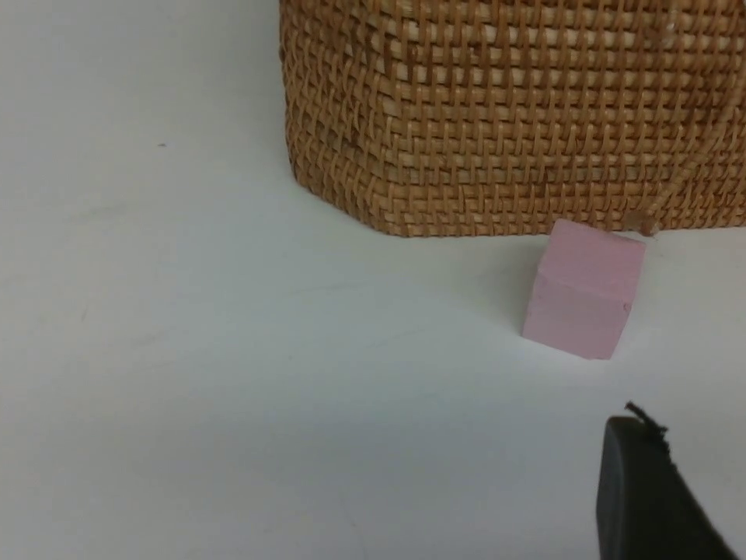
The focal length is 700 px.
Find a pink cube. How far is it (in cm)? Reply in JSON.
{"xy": [590, 261], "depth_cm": 25.1}
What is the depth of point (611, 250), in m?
0.256
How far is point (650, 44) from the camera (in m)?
0.250
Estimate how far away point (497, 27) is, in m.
0.237
